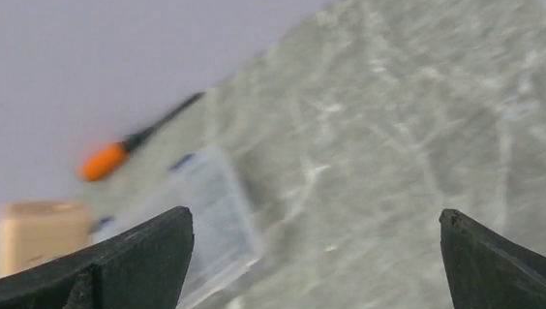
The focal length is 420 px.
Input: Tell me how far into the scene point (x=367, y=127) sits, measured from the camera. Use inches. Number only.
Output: 15.0
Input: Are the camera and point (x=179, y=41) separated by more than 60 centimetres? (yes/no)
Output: No
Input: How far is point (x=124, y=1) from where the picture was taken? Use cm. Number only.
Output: 43.4
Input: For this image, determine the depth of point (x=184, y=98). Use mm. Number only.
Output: 544
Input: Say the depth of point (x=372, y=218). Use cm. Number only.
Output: 33.9
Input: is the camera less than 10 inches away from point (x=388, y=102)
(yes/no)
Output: No
